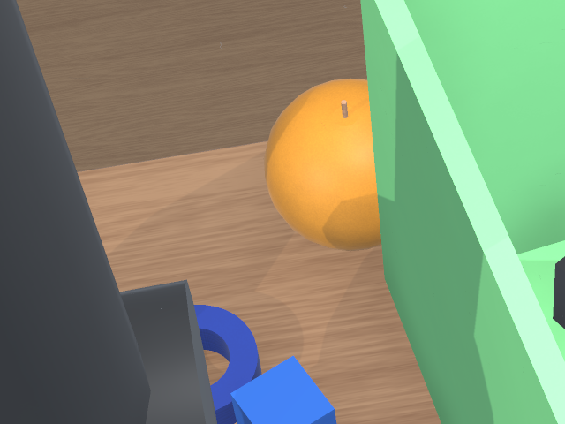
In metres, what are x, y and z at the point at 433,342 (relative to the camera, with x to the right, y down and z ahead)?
(0.063, 0.054, 0.808)

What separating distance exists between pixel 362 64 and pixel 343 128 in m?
1.186

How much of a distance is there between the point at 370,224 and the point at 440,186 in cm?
18.1

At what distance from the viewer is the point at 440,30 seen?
753 millimetres

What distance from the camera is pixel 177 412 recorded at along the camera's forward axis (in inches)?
24.28

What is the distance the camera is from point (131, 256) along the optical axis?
3.023 feet

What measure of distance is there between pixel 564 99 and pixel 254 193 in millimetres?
185

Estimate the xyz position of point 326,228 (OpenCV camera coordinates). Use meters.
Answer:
(0.020, 0.007, 0.870)

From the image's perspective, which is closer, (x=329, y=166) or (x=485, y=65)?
(x=485, y=65)

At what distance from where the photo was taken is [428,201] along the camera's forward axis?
72.1 cm

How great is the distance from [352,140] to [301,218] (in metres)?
0.044

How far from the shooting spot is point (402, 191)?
2.543 ft

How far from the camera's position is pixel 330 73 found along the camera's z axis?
2037 millimetres

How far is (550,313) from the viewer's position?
0.879 m

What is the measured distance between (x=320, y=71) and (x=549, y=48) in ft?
4.143

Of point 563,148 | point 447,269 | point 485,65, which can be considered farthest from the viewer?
point 563,148

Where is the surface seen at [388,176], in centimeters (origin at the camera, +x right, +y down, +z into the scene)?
(4.4, -1.5, 79.8)

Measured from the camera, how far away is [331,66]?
2.042 meters

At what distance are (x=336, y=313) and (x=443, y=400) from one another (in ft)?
0.279

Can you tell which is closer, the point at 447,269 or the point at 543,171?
the point at 447,269

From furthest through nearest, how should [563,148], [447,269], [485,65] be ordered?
[563,148], [485,65], [447,269]

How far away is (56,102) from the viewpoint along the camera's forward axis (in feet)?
6.720

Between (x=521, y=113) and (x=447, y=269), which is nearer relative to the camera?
(x=447, y=269)
